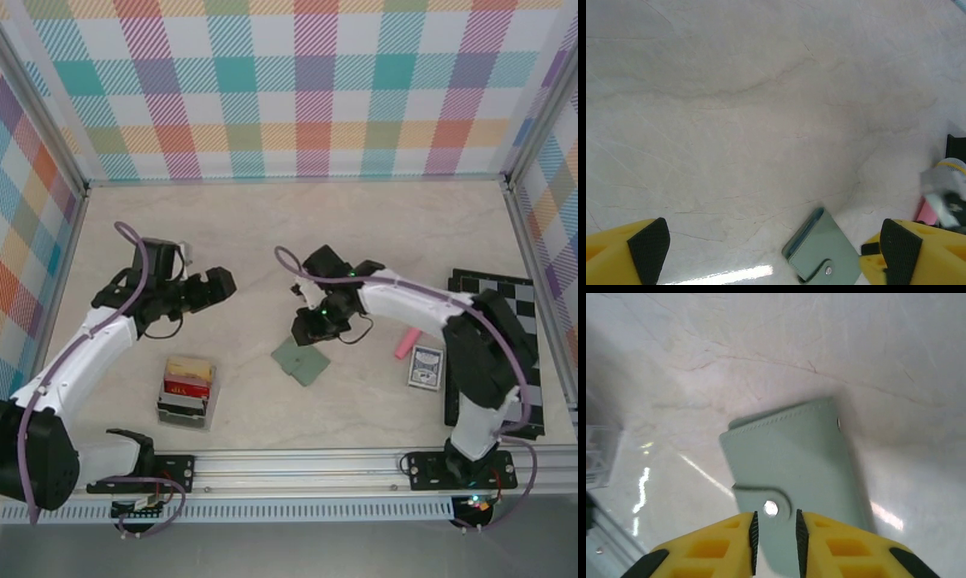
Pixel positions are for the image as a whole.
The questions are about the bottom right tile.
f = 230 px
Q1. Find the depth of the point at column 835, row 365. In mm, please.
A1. about 121 mm

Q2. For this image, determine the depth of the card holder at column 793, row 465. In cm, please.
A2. about 13.4 cm

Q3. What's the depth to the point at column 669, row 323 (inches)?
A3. about 6.4 in

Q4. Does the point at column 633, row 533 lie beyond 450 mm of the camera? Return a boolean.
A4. false

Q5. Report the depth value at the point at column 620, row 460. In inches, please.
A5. about 9.4 in

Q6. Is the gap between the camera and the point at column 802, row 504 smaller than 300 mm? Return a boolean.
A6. true

